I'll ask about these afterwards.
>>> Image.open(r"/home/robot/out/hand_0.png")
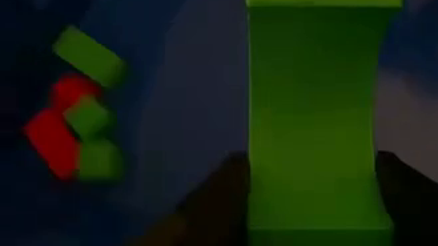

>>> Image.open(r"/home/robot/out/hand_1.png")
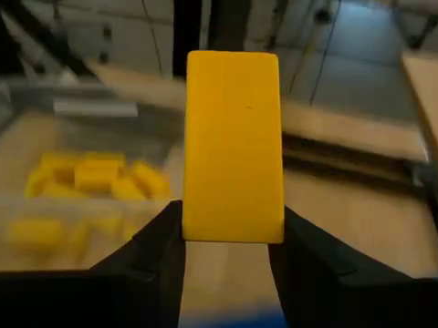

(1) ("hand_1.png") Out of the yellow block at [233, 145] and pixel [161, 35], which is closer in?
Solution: The yellow block at [233, 145] is the nearer one.
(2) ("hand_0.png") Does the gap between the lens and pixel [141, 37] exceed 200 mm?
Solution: Yes.
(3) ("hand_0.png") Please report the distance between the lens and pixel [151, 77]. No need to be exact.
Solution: It's roughly 407 mm from the lens.
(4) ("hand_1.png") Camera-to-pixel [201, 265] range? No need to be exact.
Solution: Roughly 377 mm from the viewpoint.
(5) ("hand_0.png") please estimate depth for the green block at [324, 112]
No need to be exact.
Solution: It's about 94 mm away.
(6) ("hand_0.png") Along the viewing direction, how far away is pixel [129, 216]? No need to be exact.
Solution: About 381 mm from the camera.
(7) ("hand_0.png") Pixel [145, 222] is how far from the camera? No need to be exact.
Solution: Depth: 381 mm.
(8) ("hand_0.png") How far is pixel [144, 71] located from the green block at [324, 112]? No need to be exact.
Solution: roughly 332 mm
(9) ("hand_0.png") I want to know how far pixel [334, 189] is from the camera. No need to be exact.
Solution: 90 mm.
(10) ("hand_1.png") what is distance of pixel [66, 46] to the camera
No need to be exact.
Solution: The camera is 430 mm from pixel [66, 46].
